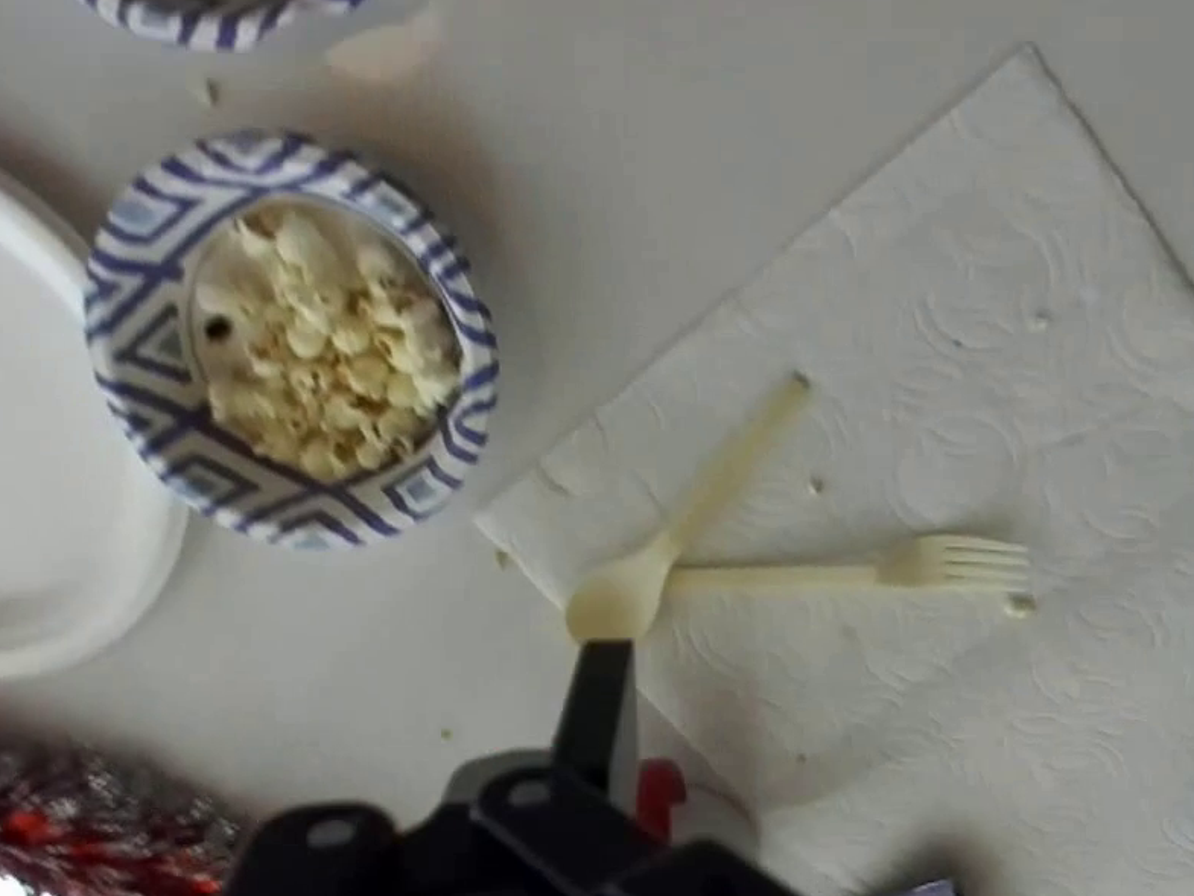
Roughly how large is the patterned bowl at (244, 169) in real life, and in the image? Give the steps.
Real size ~ 15.3 cm
Edge pixels: (179, 153), (404, 529)
Apparent size = sqrt((404 - 179)**2 + (529 - 153)**2) = 438 px
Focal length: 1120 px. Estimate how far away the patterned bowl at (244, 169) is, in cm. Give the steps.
Depth = focal length * real size / apparent size = 1120 * 15.3 / 438 = 39.1 cm
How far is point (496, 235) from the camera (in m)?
0.43
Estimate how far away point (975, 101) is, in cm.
40.2
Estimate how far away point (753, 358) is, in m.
0.44
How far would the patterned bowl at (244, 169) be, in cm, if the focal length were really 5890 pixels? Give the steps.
Depth = focal length * real size / apparent size = 5890 * 15.3 / 438 = 205.7 cm
